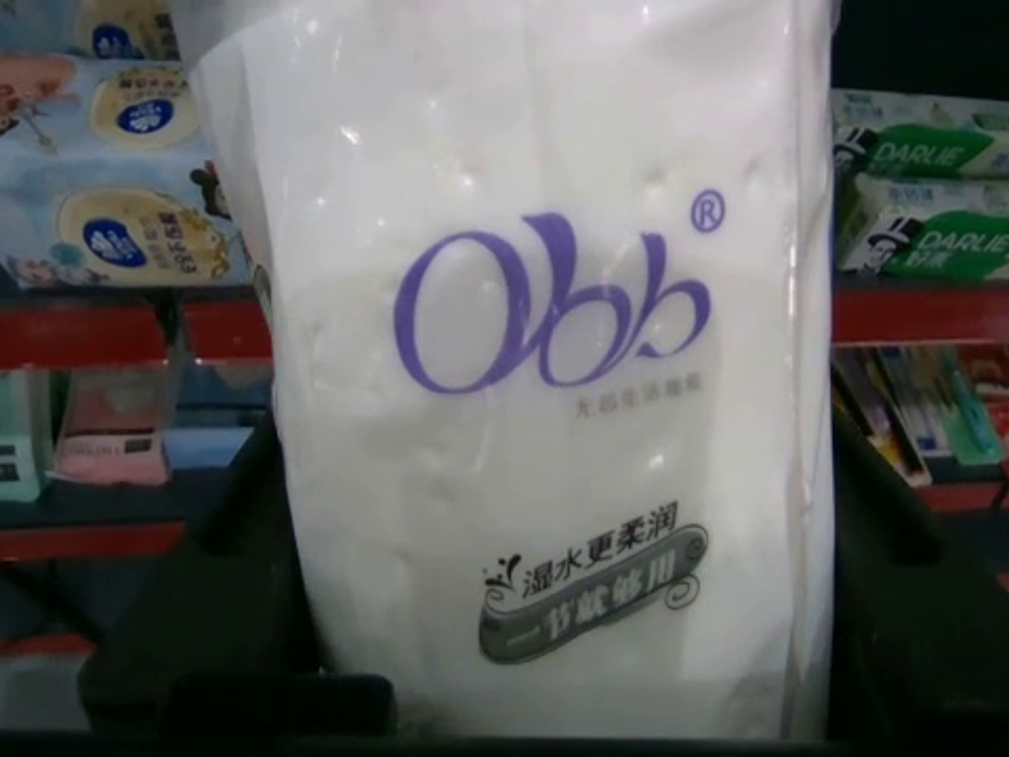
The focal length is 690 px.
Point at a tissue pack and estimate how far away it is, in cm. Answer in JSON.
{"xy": [53, 144], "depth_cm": 30.0}
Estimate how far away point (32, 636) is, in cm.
102.8
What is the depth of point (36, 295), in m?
0.373
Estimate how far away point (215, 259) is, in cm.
35.2
